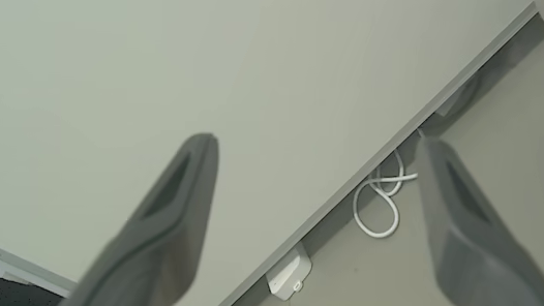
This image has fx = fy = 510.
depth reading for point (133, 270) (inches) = 3.0
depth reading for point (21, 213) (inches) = 35.6
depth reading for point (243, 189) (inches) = 35.3
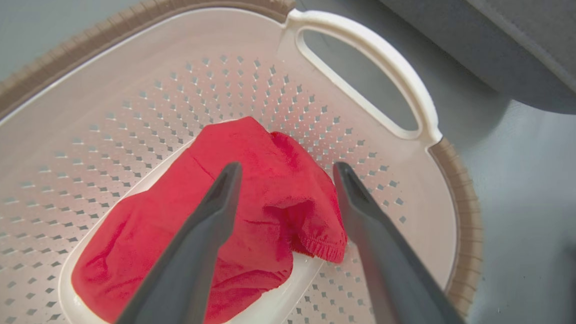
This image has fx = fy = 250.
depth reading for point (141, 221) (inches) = 8.1
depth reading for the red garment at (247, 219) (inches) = 6.8
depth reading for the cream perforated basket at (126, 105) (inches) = 6.8
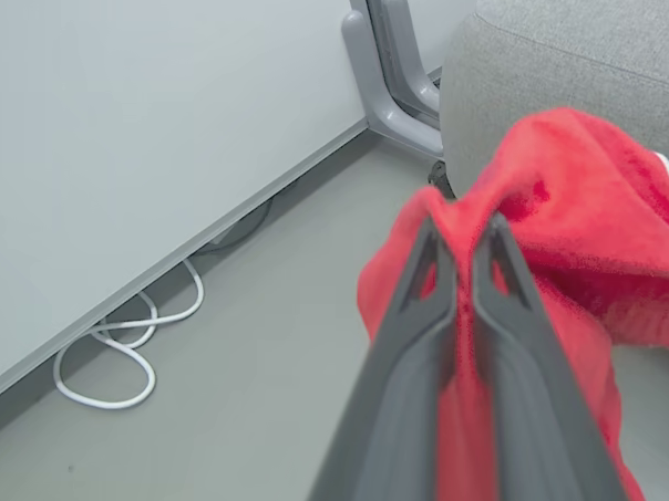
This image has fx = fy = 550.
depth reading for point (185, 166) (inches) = 27.5
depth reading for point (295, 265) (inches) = 30.9
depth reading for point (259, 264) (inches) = 31.6
